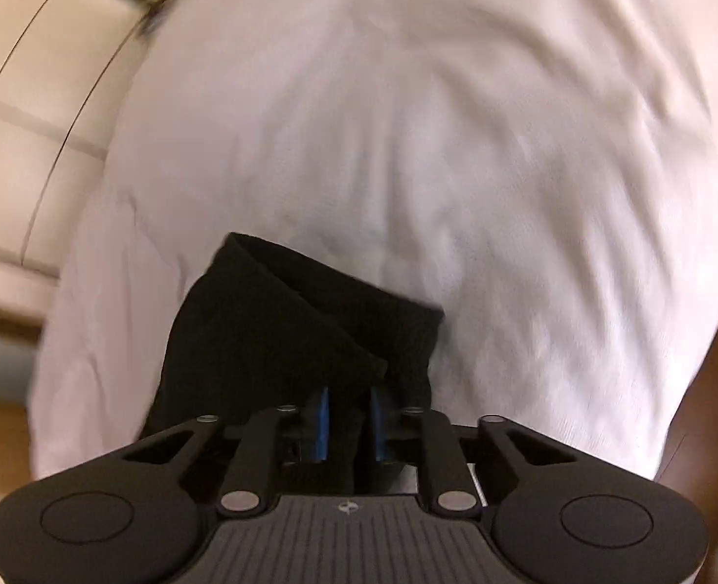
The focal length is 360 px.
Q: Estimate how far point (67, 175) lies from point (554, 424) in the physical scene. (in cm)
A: Roughly 221.8 centimeters in a straight line.
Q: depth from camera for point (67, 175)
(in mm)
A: The camera is 1429 millimeters from point (67, 175).
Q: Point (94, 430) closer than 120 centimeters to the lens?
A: yep
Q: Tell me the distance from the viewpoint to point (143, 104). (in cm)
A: Looks like 49.1 centimeters.
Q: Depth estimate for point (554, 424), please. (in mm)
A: 163 millimeters or so.
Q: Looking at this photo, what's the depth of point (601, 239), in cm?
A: Estimated at 15.9 centimeters.
